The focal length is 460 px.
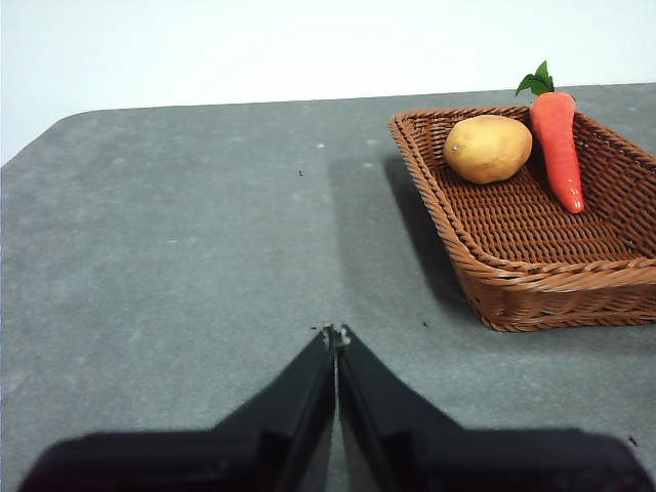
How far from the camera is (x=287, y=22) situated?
674mm

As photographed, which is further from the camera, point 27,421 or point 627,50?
point 627,50

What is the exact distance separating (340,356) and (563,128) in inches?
15.80

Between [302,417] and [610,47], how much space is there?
88.5 cm

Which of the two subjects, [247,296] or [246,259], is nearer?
[247,296]

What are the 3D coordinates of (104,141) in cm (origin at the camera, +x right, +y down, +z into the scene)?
(-29.4, -13.3, 59.3)

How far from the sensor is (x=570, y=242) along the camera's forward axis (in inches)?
14.17

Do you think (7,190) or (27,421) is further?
(7,190)

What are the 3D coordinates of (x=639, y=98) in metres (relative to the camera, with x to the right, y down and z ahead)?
(0.463, -0.226, 0.713)

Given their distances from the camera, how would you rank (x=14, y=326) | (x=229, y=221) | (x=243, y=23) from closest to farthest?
(x=14, y=326)
(x=229, y=221)
(x=243, y=23)

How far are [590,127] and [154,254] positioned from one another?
0.403 m

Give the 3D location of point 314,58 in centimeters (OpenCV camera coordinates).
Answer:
(-3.3, -28.4, 70.6)

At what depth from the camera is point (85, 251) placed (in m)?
0.376

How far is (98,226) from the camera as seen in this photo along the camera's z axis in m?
0.411

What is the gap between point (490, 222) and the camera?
1.266 ft

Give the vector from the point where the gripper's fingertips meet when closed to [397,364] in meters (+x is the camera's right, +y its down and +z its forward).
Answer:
(0.036, 0.043, 0.143)

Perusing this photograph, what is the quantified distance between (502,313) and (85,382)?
9.68 inches

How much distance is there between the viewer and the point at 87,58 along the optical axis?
66.6 centimetres

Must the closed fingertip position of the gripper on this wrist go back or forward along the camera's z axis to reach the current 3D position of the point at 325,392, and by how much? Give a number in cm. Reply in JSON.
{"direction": "back", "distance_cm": 2.5}

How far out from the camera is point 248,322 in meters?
0.306

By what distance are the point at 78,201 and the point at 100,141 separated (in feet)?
0.577

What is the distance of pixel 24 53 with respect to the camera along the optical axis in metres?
0.650

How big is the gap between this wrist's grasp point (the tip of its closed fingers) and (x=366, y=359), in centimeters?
2.7

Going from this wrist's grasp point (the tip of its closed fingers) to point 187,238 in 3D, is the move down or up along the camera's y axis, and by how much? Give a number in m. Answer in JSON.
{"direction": "up", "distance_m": 0.034}

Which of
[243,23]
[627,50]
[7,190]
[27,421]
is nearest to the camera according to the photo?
[27,421]

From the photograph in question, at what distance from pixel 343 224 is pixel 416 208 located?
74mm

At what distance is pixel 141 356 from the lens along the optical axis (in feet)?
0.926
